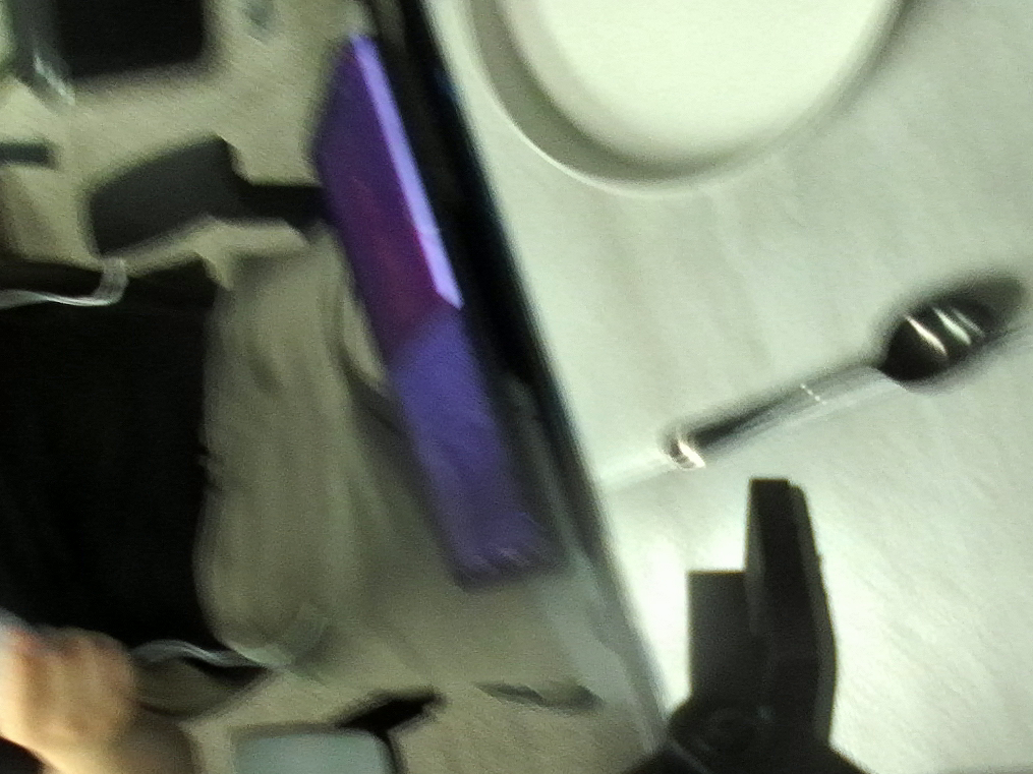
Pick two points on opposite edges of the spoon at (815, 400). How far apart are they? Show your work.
Actual size ≈ 19.2 cm
Endpoints: (688, 468), (1020, 293)
Apparent size = sqrt((1020 - 688)^2 + (468 - 293)^2) = 375 px
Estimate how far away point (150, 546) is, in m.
1.075
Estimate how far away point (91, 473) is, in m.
1.046
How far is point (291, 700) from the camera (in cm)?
128.0
